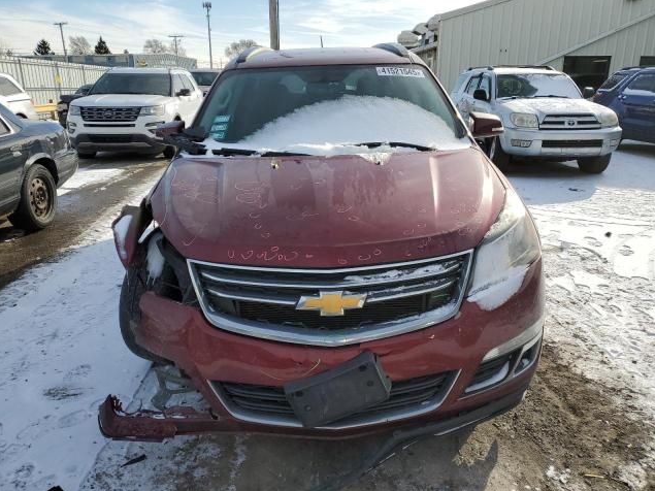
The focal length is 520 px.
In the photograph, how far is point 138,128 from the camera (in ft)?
31.8

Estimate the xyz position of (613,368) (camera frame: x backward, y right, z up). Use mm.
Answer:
(-2931, 1617, -697)

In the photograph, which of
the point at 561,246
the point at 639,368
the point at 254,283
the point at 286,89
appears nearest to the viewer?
the point at 254,283

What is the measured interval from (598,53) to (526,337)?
2101 centimetres

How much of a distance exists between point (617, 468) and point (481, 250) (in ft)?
3.80

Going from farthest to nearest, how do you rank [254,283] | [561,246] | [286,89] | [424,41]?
[424,41] → [561,246] → [286,89] → [254,283]

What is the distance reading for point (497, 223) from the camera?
7.22 feet

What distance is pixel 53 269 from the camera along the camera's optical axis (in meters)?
4.49

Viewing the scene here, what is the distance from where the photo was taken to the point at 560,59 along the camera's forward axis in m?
19.5

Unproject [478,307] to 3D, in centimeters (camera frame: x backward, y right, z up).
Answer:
(-196, 57, -24)

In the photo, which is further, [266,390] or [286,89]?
[286,89]

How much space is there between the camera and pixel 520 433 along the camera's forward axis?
8.09 feet

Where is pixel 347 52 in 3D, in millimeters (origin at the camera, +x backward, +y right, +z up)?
(-3850, 146, 1438)

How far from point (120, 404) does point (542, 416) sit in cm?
200

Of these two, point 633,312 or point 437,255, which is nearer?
point 437,255

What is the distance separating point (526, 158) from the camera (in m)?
9.51

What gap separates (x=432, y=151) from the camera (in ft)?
9.40

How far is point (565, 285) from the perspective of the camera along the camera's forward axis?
4006mm

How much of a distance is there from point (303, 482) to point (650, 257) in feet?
12.8

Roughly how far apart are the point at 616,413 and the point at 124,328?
94.5 inches

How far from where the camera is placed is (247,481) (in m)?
2.18

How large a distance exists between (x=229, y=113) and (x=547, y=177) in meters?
6.34

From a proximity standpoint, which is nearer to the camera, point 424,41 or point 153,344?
point 153,344
